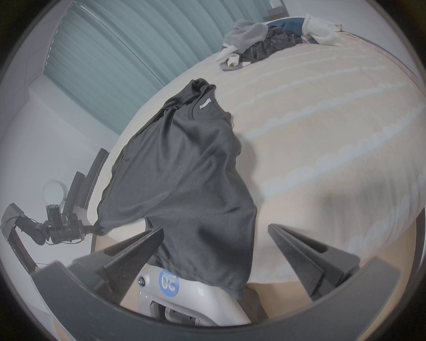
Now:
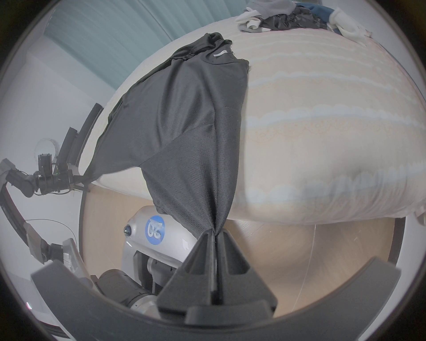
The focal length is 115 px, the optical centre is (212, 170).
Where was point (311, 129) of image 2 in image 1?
[315, 195]
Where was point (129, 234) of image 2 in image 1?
[143, 285]
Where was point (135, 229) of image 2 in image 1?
[149, 280]
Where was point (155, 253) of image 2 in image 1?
[172, 304]
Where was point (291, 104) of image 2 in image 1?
[290, 164]
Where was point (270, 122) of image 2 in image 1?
[269, 194]
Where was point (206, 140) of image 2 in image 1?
[204, 221]
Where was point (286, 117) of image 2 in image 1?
[287, 185]
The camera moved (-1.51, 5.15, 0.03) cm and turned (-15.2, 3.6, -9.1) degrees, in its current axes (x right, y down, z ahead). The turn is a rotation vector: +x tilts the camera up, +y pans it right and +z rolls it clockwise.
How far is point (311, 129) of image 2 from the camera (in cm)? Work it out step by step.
Match in image 1: (315, 195)
Lens distortion: too large to triangulate
Estimated depth ≈ 8.5 cm
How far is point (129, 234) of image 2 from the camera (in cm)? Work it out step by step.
Match in image 1: (143, 285)
Lens distortion: too large to triangulate
Estimated depth ≈ 34.6 cm
